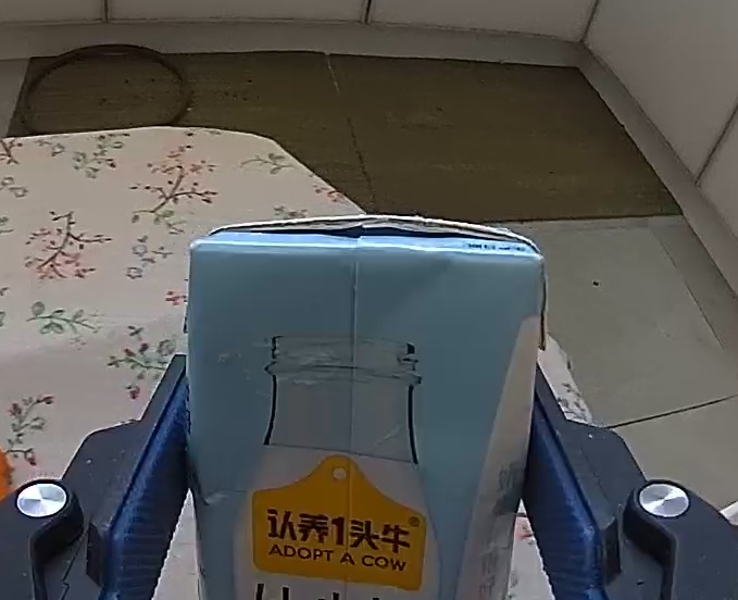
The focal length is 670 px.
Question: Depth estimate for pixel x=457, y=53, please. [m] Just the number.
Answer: 1.086

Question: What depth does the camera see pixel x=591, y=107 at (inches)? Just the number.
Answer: 43.2

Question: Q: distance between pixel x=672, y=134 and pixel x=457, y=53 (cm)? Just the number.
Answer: 39.6

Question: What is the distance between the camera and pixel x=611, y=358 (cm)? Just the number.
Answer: 75.8

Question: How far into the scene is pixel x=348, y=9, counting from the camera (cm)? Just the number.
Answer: 96.3

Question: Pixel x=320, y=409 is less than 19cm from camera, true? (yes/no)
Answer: Yes

